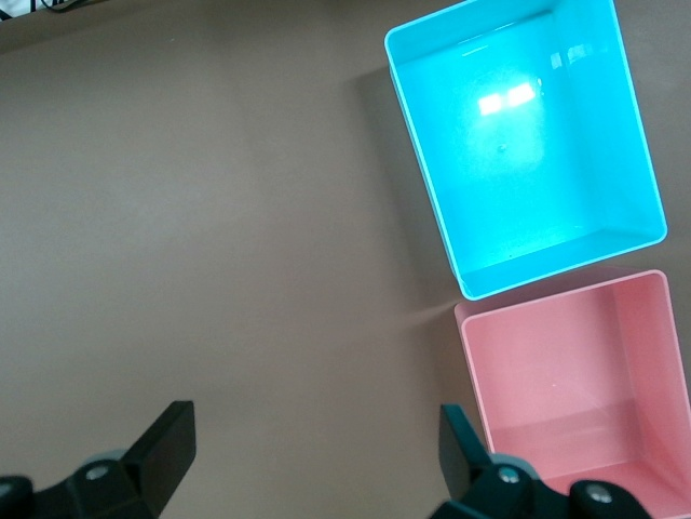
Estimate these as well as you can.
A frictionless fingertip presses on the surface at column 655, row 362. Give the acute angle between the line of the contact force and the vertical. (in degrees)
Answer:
86
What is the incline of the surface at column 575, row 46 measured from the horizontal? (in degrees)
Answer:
88
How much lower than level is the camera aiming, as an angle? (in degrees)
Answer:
82
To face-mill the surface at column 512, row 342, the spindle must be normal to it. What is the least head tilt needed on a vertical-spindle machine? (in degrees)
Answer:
0
